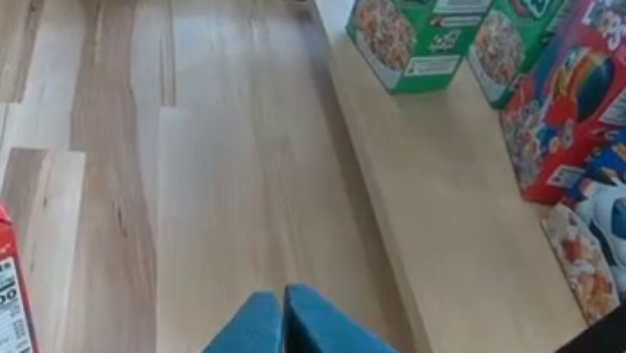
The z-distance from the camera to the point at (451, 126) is 37.5 cm.
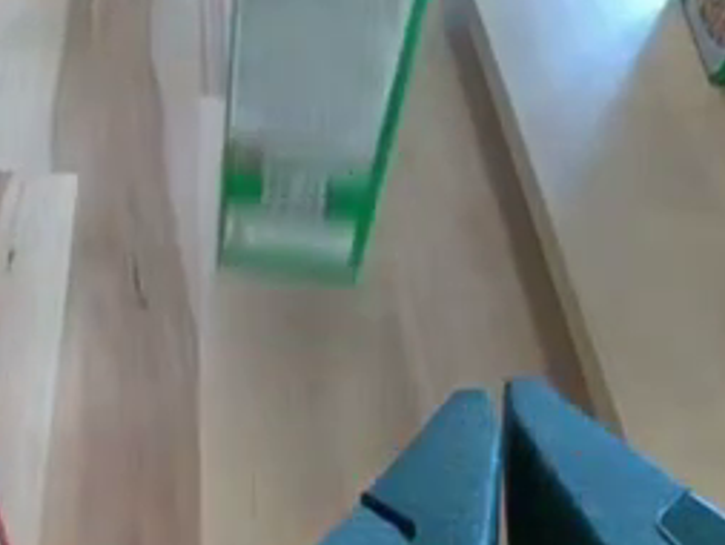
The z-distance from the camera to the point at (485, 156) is 39.4 cm.
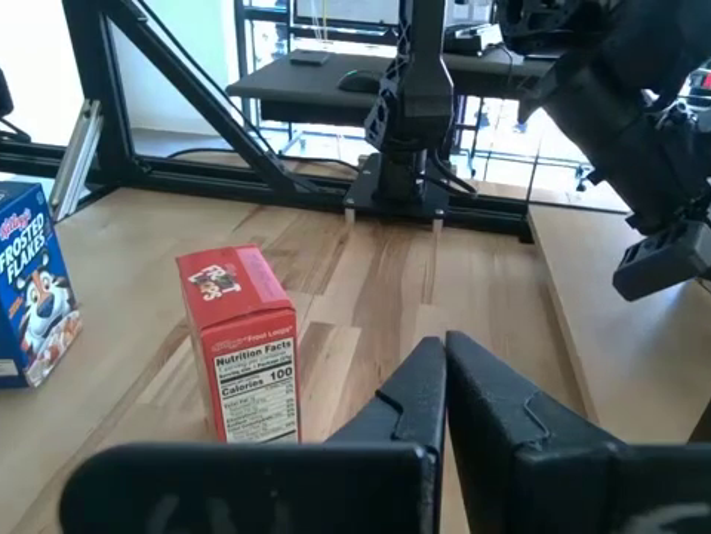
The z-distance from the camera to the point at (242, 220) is 58.0 cm.
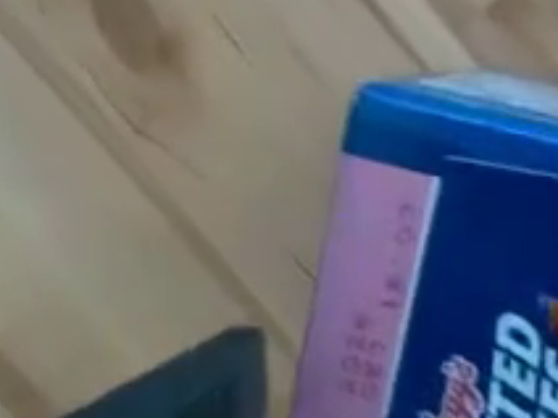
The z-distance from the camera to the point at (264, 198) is 23.7 cm.
